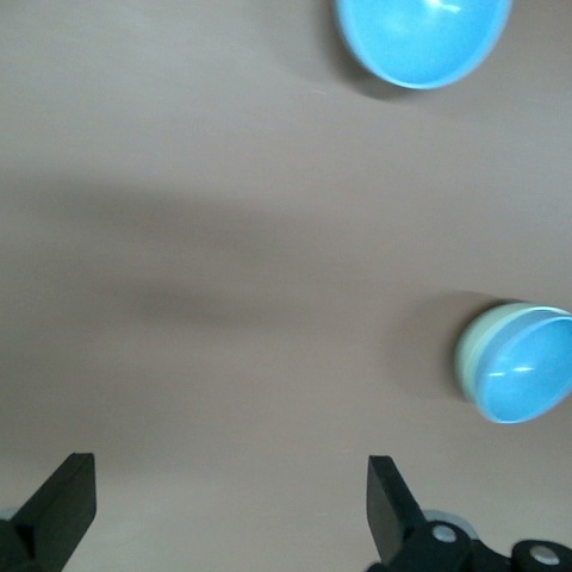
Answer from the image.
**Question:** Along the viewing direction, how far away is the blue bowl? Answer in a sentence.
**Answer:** Its depth is about 53.2 centimeters.

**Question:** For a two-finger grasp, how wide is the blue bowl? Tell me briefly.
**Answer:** Roughly 13.7 centimeters.

